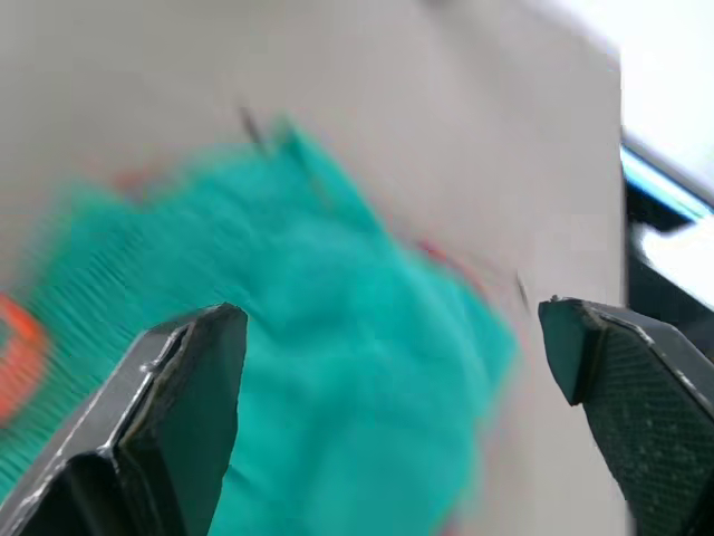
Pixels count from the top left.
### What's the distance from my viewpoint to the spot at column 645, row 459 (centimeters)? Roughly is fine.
7 cm

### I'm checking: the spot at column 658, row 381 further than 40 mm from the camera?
Yes

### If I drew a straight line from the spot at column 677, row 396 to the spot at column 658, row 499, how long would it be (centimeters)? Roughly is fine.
2 cm

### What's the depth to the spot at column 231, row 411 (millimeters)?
91 mm

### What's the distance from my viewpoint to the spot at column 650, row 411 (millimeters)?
69 mm

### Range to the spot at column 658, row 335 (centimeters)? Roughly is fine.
7 cm

